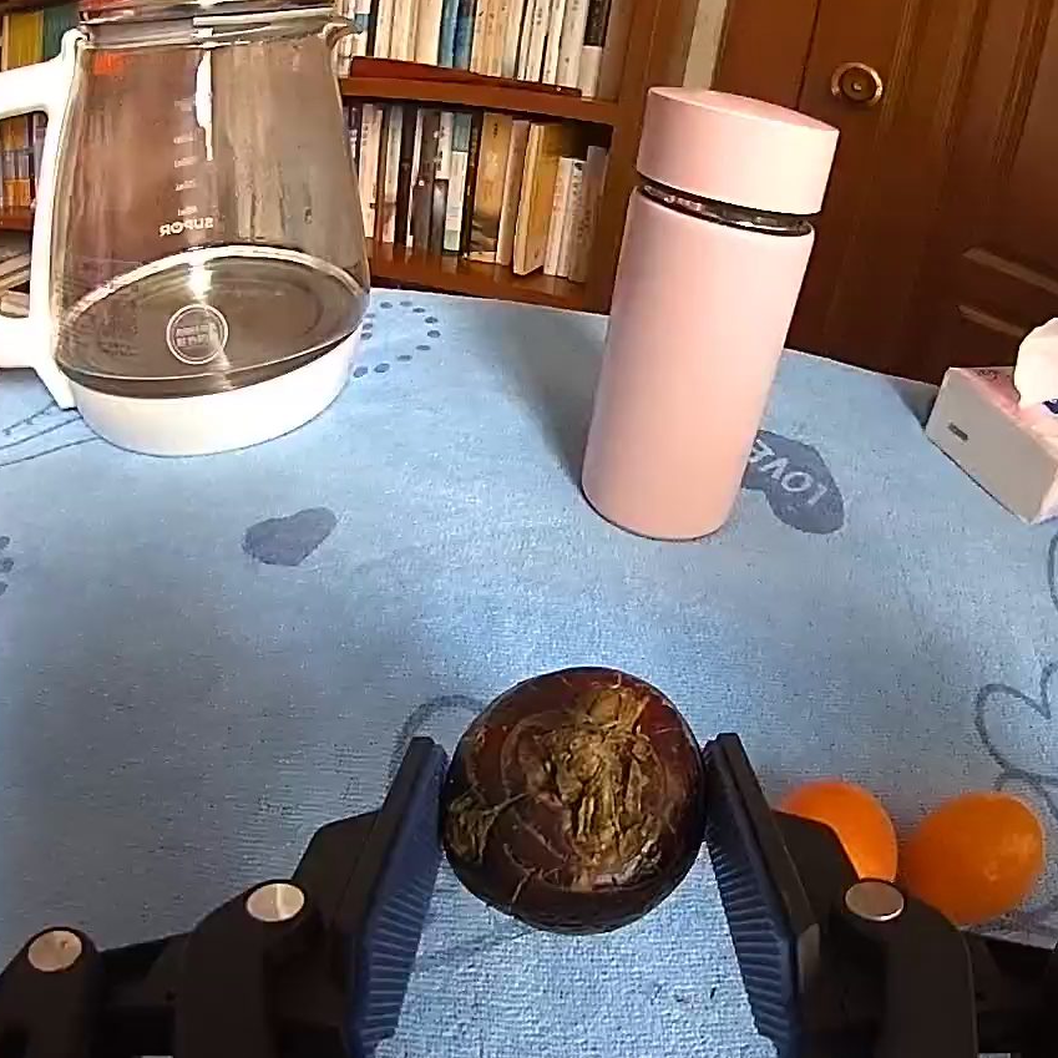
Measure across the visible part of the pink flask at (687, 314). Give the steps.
Actual size ~ 6.0 cm
Endpoints: (613, 301), (786, 332)
Size in the image = sqrt((786 - 613)**2 + (332 - 301)**2) = 176 px
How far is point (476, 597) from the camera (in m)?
0.248
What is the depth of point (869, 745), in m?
0.225
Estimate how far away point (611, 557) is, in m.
0.277
